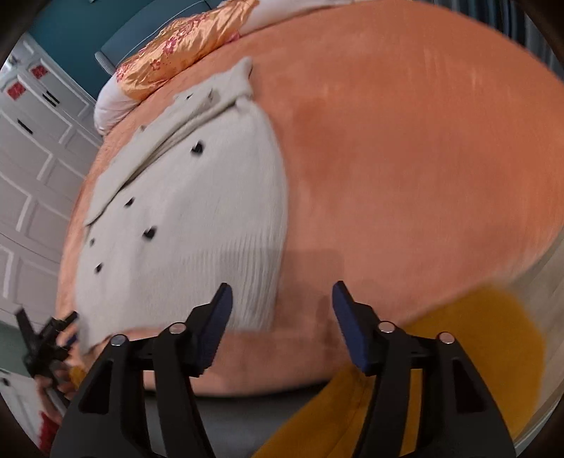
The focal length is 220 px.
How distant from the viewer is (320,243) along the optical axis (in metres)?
0.15

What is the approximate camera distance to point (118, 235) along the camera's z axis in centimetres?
25.0

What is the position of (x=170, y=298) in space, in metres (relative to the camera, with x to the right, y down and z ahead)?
(-0.106, 0.065, 0.177)

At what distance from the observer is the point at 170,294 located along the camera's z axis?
0.18m

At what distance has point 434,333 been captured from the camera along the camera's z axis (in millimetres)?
99

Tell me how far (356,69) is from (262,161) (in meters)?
0.20

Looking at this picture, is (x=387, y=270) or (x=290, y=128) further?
(x=290, y=128)

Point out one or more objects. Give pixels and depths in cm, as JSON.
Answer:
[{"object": "bare bedspread", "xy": [405, 158], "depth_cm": 15.5}]

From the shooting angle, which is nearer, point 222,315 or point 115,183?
point 222,315

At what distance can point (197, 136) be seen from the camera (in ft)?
0.85

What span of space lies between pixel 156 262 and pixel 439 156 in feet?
0.95

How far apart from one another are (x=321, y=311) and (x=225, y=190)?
0.14 meters

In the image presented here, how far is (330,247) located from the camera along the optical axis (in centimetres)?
15.1

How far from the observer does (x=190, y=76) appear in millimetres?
526

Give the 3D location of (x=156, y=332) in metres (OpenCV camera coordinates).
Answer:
(-0.130, 0.105, 0.178)

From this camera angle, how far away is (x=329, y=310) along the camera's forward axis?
134mm

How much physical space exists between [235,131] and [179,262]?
15.9 cm

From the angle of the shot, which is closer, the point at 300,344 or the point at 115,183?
the point at 300,344
